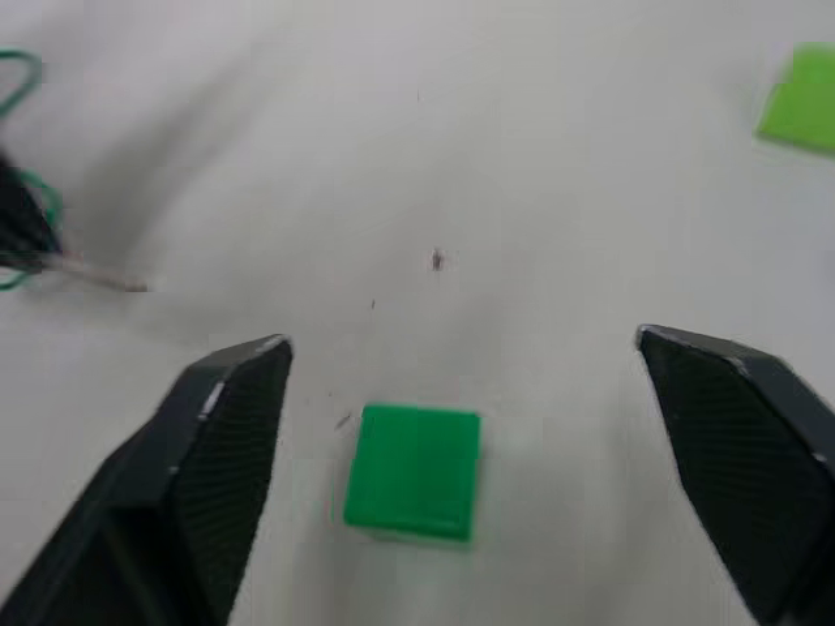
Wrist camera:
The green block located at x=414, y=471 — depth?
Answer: 5 inches.
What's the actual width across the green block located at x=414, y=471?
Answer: 1 inch.
